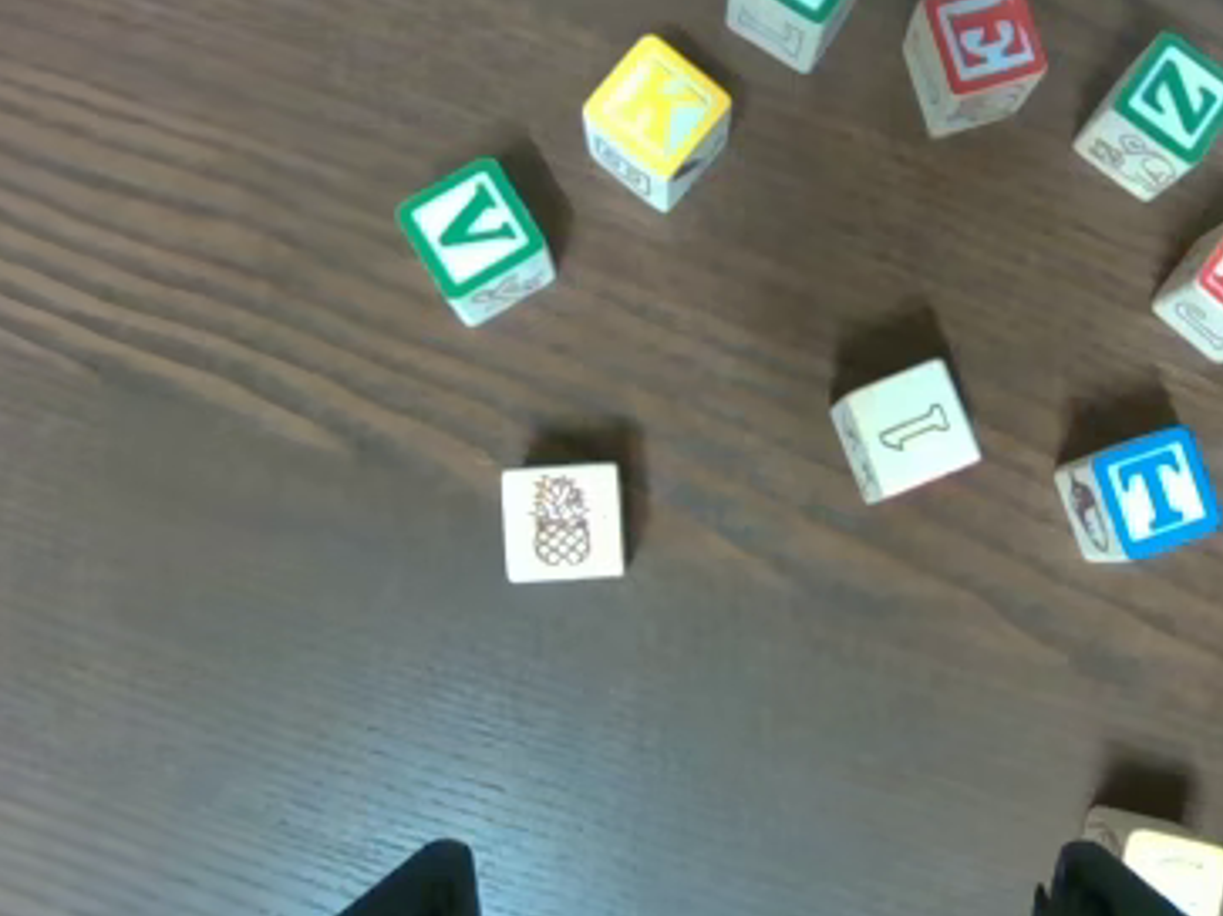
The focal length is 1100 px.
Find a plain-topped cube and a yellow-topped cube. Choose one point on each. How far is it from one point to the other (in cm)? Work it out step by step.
Plain-topped cube: at (897, 419), depth: about 29.7 cm
Yellow-topped cube: at (658, 109), depth: about 29.6 cm
Difference in the image plane: about 10.6 cm
Depth difference = 29.7 - 29.6 = 0.1 cm
Total distance = sqrt(difference in the image plane^2 + depth difference^2) = sqrt(10.6^2 + 0.1^2) = 10.6 cm
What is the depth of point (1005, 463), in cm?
33.1
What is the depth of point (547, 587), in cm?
31.8
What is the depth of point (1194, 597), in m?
0.333
